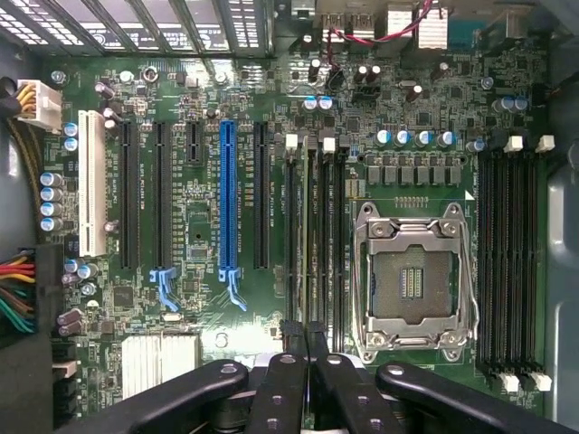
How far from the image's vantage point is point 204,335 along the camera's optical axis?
224 mm

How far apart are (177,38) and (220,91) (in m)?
0.04

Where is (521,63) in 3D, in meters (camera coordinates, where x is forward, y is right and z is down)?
(0.230, 0.152, -0.103)

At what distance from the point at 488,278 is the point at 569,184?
0.247 feet

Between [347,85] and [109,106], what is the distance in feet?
0.49

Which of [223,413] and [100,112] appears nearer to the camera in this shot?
[223,413]

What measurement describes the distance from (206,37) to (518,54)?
0.652 ft

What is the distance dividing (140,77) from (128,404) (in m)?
0.20

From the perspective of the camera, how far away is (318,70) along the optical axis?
0.22 metres

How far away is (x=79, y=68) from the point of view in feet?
0.72

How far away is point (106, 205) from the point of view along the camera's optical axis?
21.9cm

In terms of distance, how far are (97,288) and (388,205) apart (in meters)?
0.19

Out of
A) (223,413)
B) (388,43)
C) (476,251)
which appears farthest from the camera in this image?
(476,251)

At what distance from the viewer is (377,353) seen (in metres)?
0.23

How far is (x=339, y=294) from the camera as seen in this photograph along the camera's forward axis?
0.23 m

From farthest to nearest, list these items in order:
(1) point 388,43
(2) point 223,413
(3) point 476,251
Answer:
(3) point 476,251 → (1) point 388,43 → (2) point 223,413

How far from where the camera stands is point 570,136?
215 mm

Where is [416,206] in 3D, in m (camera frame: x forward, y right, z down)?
(0.228, 0.082, -0.009)

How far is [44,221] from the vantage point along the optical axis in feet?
0.69

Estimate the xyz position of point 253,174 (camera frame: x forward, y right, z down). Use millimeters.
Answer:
(223, -22, -29)

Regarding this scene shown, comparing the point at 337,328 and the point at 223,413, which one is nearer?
the point at 223,413

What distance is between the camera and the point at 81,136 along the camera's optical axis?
20.5 centimetres

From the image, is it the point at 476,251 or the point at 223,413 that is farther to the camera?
the point at 476,251
